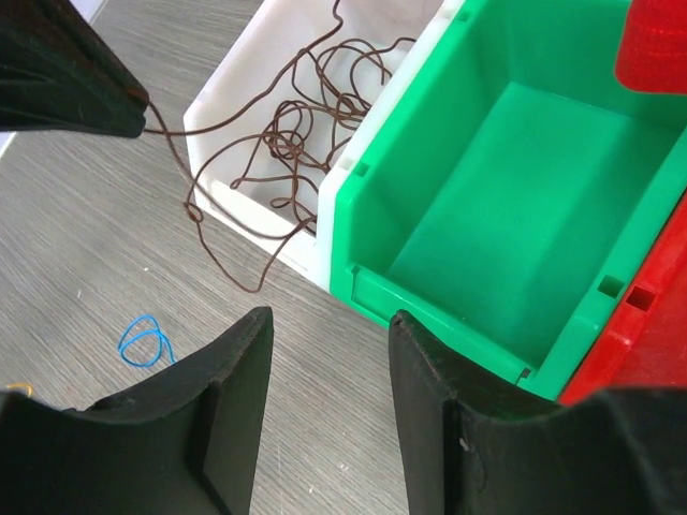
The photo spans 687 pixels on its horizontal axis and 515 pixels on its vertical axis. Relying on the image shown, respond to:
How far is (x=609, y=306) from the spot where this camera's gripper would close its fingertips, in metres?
0.098

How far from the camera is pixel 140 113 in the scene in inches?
6.85

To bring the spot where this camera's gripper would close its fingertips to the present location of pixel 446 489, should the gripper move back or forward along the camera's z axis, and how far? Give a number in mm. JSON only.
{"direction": "back", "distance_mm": 79}

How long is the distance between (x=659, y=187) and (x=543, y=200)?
8.9 cm

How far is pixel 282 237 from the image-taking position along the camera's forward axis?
266 millimetres

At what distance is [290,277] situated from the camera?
0.997 feet

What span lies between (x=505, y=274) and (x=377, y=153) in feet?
0.324

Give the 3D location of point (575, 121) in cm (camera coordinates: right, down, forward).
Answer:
(13.1, -7.6, 26.3)

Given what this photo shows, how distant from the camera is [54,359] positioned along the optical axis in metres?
0.360

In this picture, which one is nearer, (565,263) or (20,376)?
(565,263)

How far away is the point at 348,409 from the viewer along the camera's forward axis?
26.3cm

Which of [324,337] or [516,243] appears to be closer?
[516,243]

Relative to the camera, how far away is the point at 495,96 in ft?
0.915

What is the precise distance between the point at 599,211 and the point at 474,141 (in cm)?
8.1

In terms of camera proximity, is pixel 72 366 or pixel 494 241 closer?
pixel 494 241

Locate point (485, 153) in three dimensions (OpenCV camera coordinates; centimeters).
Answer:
(8.4, -6.1, 27.7)

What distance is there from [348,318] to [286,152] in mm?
125

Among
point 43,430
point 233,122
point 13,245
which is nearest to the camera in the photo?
point 43,430

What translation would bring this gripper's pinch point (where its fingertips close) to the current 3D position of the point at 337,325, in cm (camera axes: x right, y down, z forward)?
(0.2, 2.1, 13.2)

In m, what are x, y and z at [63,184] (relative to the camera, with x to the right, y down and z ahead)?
(-0.260, -0.068, 0.426)

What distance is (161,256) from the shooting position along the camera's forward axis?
0.352m

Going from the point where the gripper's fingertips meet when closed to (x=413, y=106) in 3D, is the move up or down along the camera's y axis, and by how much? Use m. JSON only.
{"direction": "up", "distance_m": 0.090}

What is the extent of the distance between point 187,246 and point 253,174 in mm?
80

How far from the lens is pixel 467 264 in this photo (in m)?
0.261

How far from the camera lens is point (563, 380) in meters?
0.178

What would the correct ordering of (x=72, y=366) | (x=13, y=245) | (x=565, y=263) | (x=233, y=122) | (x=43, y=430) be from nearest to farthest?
(x=43, y=430) → (x=565, y=263) → (x=233, y=122) → (x=72, y=366) → (x=13, y=245)
